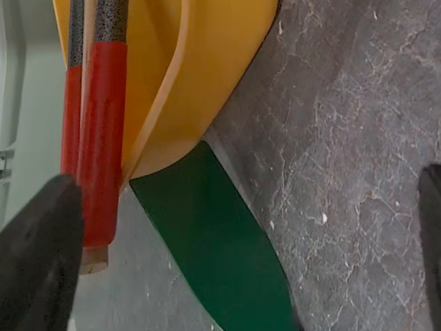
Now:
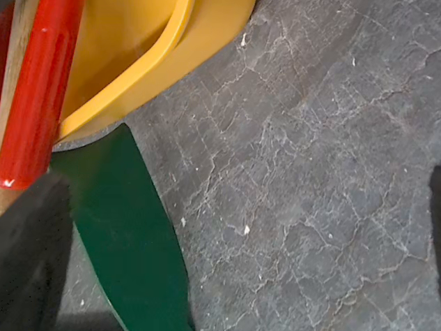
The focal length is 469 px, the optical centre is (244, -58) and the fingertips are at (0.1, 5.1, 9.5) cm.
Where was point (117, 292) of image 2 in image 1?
[215, 303]
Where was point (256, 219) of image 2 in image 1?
[330, 204]
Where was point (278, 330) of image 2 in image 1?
[374, 317]
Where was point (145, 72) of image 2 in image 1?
[170, 90]
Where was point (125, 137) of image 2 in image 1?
[210, 156]
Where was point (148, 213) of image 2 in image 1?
[242, 225]
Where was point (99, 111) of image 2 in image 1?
[151, 135]
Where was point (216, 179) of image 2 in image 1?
[288, 173]
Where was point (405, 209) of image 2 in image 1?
out of view
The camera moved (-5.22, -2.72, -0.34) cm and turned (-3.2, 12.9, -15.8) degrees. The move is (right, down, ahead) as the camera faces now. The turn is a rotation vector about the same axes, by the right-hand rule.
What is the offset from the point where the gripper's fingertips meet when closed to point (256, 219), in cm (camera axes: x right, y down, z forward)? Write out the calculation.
Same point in image 1: (330, 204)
Lens distortion: small
With the camera's turn undone = (330, 204) rotated by (3.2, -12.9, 15.8) degrees = (155, 170)
Parallax in x = 155 - 256 = -101 px
Pixels from centre = 155 - 244 = -89 px
Depth = (focal length × move right - pixels from centre × move ahead) / parallax = (469 × (-5.22) - (-89) × (-0.34)) / (-101) = (-2448.18 - 30.26) / (-101) = -2478.44 / (-101) = 24.5 cm
Right of the camera ≈ 0.6 cm
Down from the camera ≈ 13.4 cm
Offset = (right, down, depth) - fingertips = (0.6, 13.4, 24.5) - (0.1, 5.1, 9.5) = (0.5, 8.3, 15.0) cm
Between the fingers? no
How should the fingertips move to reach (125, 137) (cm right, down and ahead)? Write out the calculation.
Same point in image 1: (210, 156)
Lens distortion: small
With the camera's turn undone = (210, 156) rotated by (3.2, -12.9, 15.8) degrees = (47, 104)
Parallax in x = 47 - 125 = -78 px
Pixels from centre = 47 - 244 = -197 px
Depth = (focal length × move right - pixels from centre × move ahead) / parallax = (469 × (-5.22) - (-197) × (-0.34)) / (-78) = (-2448.18 - 66.98) / (-78) = -2515.16 / (-78) = 32.2 cm
Right of the camera ≈ -8.2 cm
Down from the camera ≈ 12.5 cm
Offset = (right, down, depth) - fingertips = (-8.2, 12.5, 32.2) - (0.1, 5.1, 9.5) = (-8.3, 7.4, 22.7) cm
Between the fingers? no
